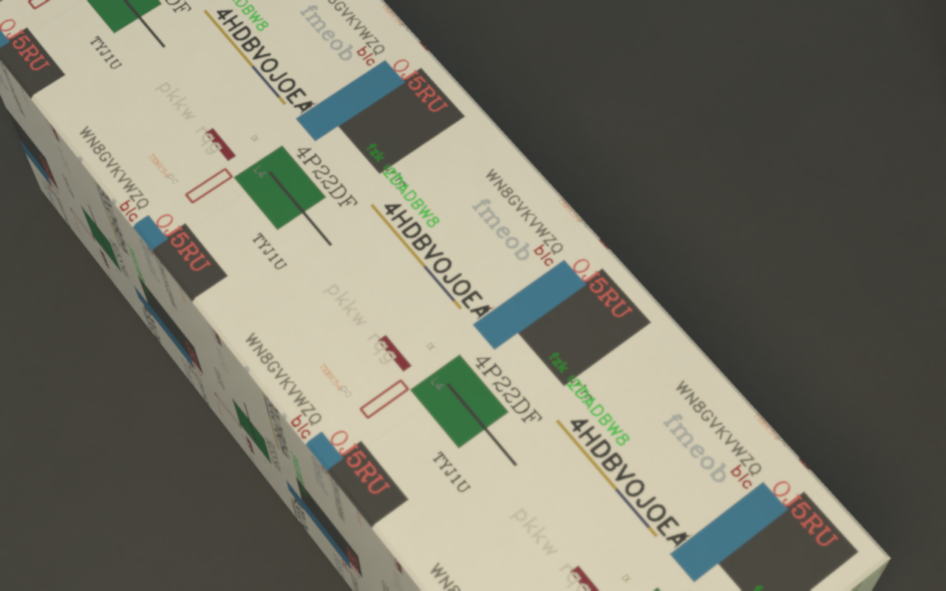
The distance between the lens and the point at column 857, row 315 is 45.4 centimetres.
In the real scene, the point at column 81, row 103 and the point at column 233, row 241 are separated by 4.5 centimetres, point to point.
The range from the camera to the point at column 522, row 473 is 35.9 centimetres.
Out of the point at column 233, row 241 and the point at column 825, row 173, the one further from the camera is the point at column 825, row 173.
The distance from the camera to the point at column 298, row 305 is 37.4 centimetres.
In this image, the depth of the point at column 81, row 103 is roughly 39.4 centimetres.
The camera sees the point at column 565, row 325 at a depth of 37.2 centimetres.
